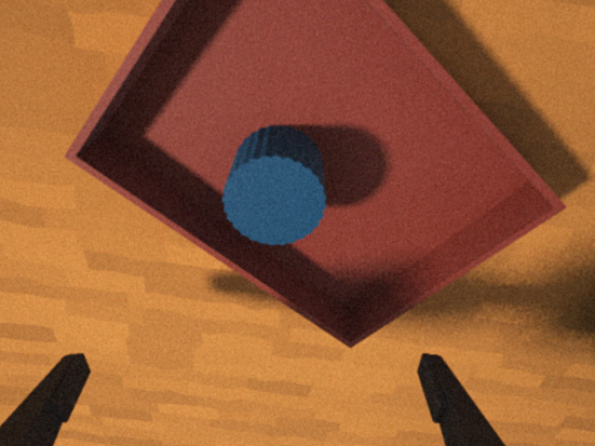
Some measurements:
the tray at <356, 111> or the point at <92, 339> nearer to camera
the tray at <356, 111>
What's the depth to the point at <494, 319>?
153 millimeters
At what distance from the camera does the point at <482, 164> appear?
115 millimeters
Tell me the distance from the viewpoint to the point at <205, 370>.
174 millimeters
